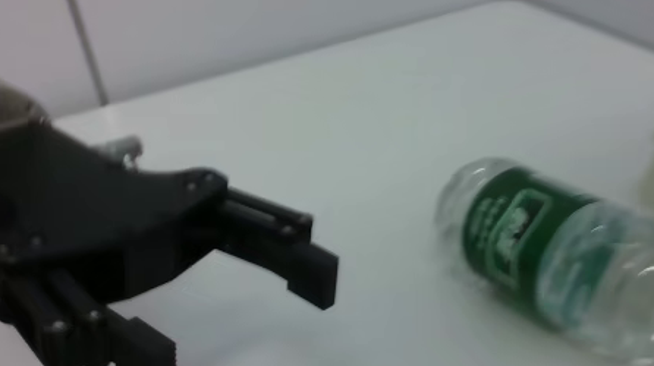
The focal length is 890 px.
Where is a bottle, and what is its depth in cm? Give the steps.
Location: (584, 261)
Edge pixels: (573, 340), (652, 220)
Apparent size = √((652 − 573)² + (340 − 220)²) = 144 px
True size ≈ 6.3 cm
Distance from the camera = focal length × true size ÷ apparent size = 890 × 6.3 ÷ 144 = 38.9 cm
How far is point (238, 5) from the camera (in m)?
0.786
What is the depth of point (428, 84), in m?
0.716
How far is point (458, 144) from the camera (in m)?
0.613
